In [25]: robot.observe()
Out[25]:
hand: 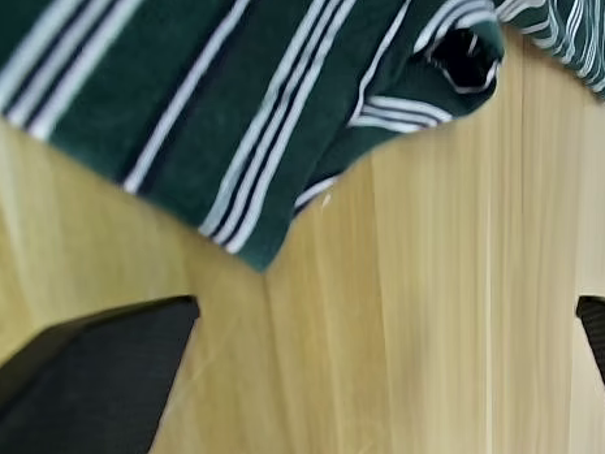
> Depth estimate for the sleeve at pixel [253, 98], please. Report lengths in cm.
10.5
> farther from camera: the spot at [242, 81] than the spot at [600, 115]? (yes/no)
no
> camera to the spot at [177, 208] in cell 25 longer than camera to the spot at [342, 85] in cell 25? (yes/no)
no
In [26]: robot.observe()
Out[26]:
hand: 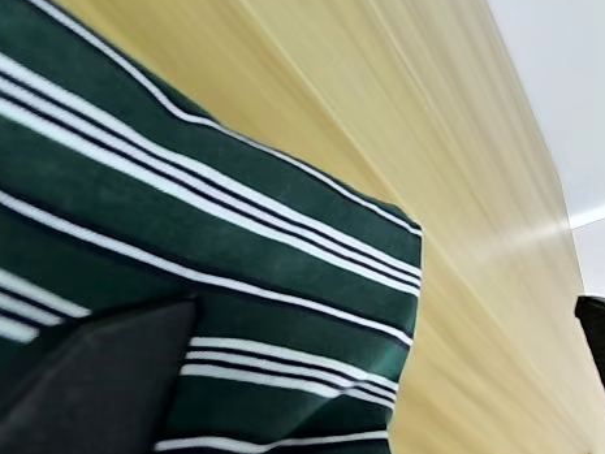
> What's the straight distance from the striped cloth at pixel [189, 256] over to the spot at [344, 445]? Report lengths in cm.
5.7
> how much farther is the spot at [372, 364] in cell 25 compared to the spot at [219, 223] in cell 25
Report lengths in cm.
5.0
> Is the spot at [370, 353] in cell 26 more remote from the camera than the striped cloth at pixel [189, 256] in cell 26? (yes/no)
yes
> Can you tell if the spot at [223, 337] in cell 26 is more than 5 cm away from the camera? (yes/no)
yes
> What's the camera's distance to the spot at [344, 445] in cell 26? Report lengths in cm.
9.0
